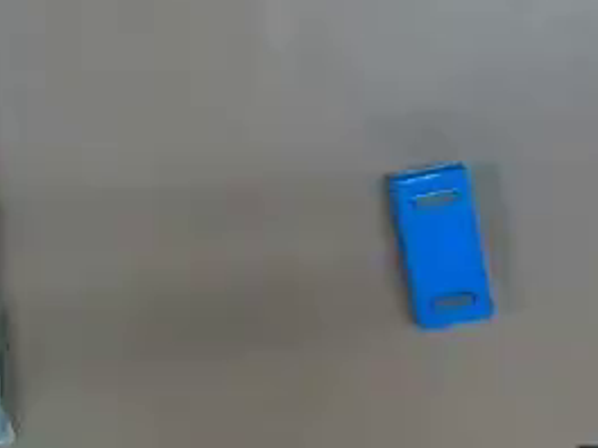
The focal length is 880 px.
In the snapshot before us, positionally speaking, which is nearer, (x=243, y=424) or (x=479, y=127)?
(x=479, y=127)

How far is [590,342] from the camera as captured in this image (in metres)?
0.632

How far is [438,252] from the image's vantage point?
597 mm

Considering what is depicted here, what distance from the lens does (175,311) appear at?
0.656 metres

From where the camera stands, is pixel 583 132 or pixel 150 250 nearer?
pixel 583 132

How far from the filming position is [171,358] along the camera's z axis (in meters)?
0.663

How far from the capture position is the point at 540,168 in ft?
2.008

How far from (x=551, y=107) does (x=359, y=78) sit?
0.138 m

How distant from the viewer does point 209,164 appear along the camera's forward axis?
63.3 cm

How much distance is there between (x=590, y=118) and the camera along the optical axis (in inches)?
23.71

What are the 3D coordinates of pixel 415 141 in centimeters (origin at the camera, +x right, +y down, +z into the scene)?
(8.3, -5.9, 61.7)

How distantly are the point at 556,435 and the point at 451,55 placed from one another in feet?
0.951

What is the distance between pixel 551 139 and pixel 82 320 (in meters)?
0.364

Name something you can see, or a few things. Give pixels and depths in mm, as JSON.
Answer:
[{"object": "eraser", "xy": [440, 250], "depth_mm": 597}]

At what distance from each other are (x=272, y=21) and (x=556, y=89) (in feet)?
0.673

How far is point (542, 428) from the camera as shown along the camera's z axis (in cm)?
64.7

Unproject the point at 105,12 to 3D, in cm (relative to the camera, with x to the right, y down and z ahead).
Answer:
(-13.6, -15.0, 62.0)
